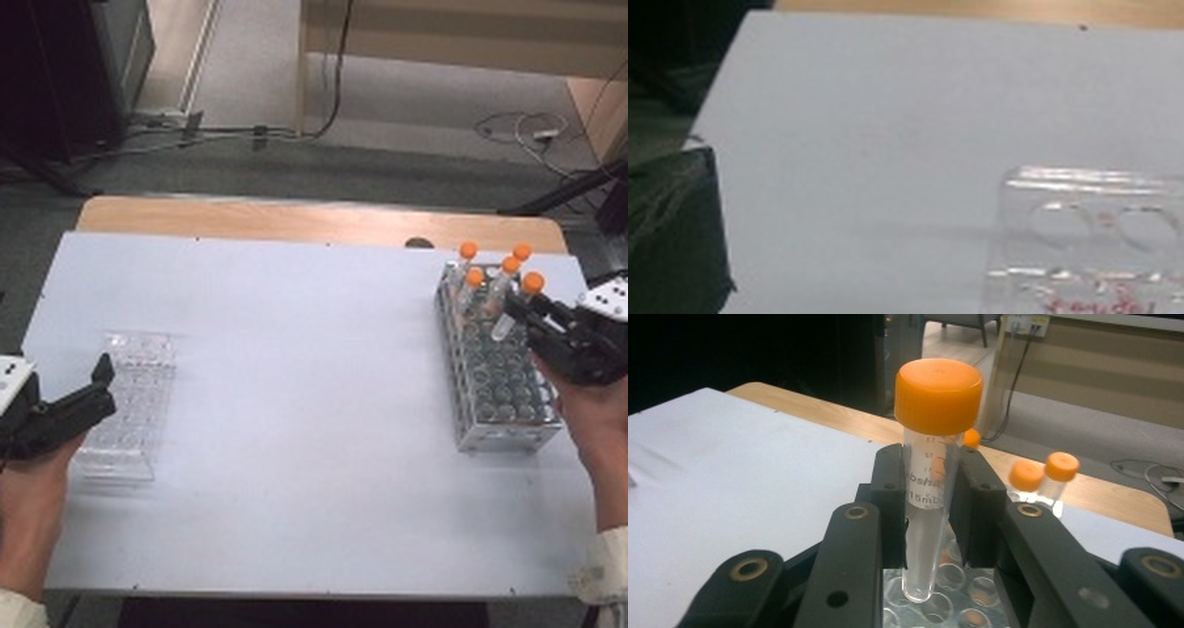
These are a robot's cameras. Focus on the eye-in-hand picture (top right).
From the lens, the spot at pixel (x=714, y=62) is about 147 cm away.
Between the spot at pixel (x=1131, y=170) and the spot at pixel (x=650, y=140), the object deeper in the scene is the spot at pixel (x=650, y=140).
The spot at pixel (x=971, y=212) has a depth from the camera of 27 cm.
